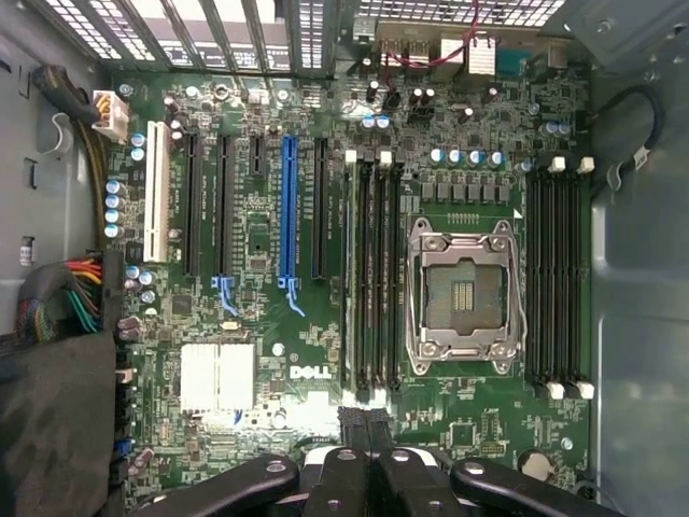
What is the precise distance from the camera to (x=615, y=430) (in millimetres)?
271

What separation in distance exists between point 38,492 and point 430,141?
0.285 meters

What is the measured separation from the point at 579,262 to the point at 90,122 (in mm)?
317

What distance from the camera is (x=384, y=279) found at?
0.282 meters

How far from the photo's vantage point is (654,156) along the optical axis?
0.246 m

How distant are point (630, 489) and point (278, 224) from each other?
27.6 centimetres

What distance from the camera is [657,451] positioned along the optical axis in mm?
238

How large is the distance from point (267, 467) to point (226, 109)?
0.795 ft

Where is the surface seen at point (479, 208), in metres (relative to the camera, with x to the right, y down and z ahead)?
(0.093, -0.038, 0.290)

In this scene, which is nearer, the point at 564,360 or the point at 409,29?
the point at 409,29

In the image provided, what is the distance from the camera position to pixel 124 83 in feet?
0.900

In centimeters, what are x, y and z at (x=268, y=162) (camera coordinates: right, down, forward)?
(-5.0, -6.7, 28.0)

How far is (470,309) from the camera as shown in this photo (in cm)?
28.5

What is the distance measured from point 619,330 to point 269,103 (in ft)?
0.891

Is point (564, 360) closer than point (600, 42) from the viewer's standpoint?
No

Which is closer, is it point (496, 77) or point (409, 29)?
point (409, 29)

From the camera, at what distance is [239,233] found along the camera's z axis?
0.278m

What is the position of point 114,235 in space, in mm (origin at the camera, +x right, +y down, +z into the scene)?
(-143, -18, 263)

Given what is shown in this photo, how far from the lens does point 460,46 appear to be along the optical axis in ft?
0.862

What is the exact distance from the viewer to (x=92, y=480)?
0.224m

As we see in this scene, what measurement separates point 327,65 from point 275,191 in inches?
3.42
